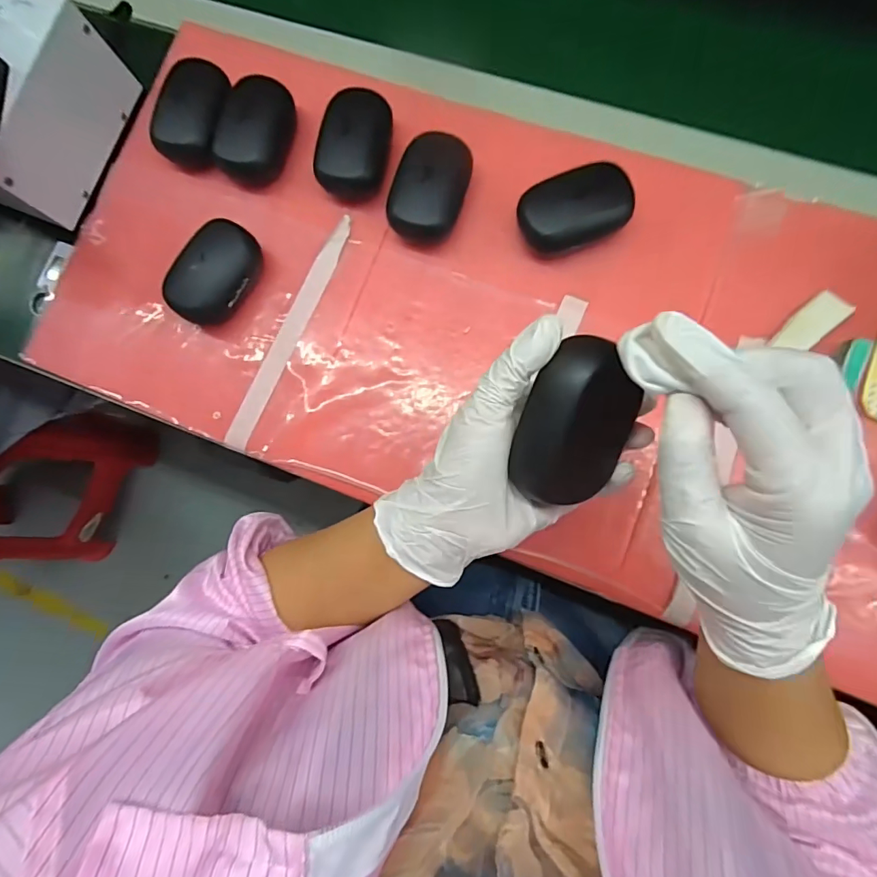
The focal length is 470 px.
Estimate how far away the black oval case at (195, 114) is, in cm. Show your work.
Edge pixels: (203, 59), (177, 165)
Real size ≈ 9.3 cm
Size in the image = √((203 − 177)² + (165 − 59)²) = 109 px
Distance = focal length × real size ÷ size in the image = 470 × 9.3 ÷ 109 = 40.1 cm
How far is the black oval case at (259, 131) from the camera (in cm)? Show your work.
Edge pixels: (272, 78), (240, 182)
Real size ≈ 9.2 cm
Size in the image = √((272 − 240)² + (182 − 78)²) = 109 px
Distance = focal length × real size ÷ size in the image = 470 × 9.2 ÷ 109 = 39.7 cm
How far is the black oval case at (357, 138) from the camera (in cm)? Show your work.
Edge pixels: (365, 88), (341, 200)
Real size ≈ 9.4 cm
Size in the image = √((365 − 341)² + (200 − 88)²) = 115 px
Distance = focal length × real size ÷ size in the image = 470 × 9.4 ÷ 115 = 38.4 cm
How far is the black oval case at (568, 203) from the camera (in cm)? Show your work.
Edge pixels: (520, 231), (632, 185)
Real size ≈ 9.3 cm
Size in the image = √((632 − 520)² + (231 − 185)²) = 121 px
Distance = focal length × real size ÷ size in the image = 470 × 9.3 ÷ 121 = 36.1 cm
